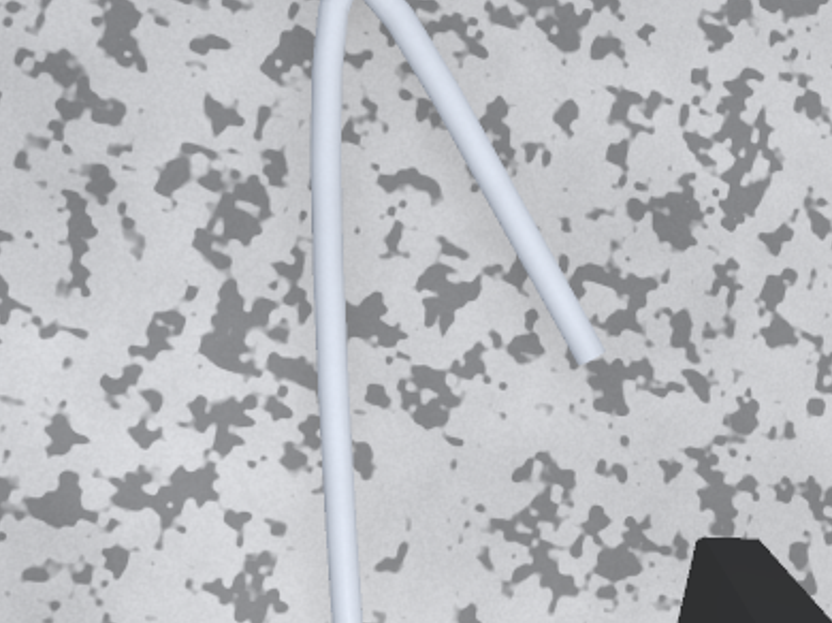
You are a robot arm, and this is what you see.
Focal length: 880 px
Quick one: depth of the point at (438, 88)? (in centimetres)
approx. 16.2cm
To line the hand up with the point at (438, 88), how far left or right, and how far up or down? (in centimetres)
1.9cm to the right; 4.2cm up
